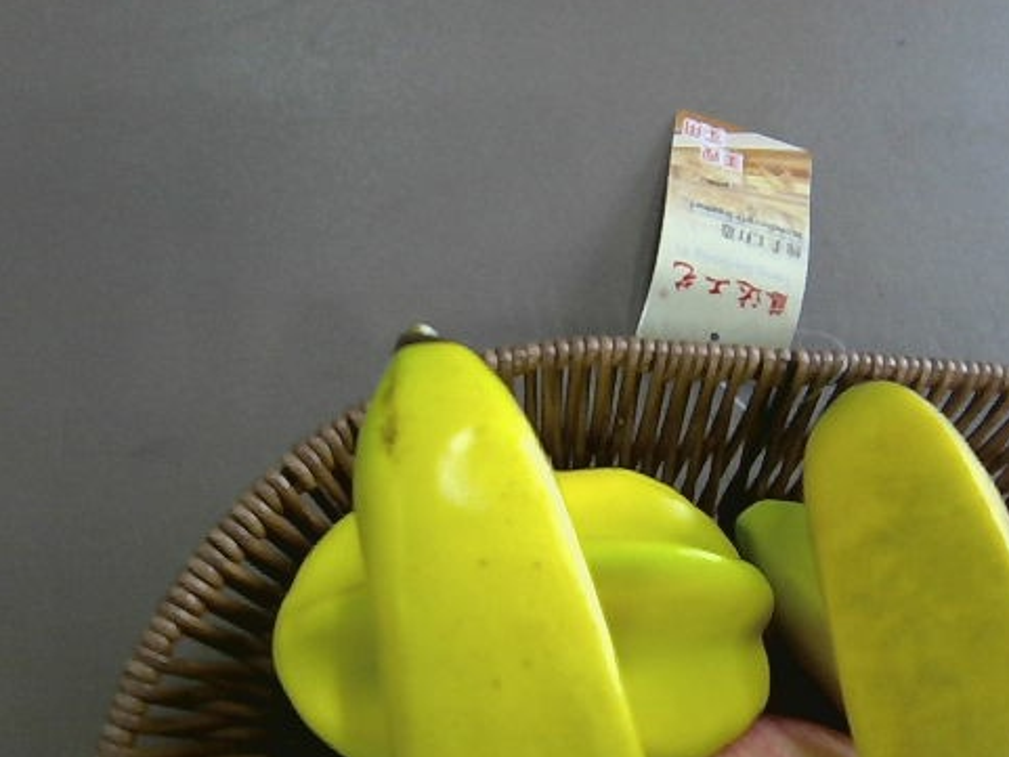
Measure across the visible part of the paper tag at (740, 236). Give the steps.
Real size ≈ 4.1 cm
Edge pixels: (663, 223), (806, 248)
Size in pixels = sqrt((806 - 663)^2 + (248 - 223)^2) = 145 px
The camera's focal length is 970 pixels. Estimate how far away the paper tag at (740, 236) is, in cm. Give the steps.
Depth = focal length * real size / size in pixels = 970 * 4.1 / 145 = 27.4 cm
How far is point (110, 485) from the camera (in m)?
0.235
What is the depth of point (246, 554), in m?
0.197
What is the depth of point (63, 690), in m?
0.227
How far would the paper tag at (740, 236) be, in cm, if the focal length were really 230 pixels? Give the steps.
Depth = focal length * real size / size in pixels = 230 * 4.1 / 145 = 6.5 cm
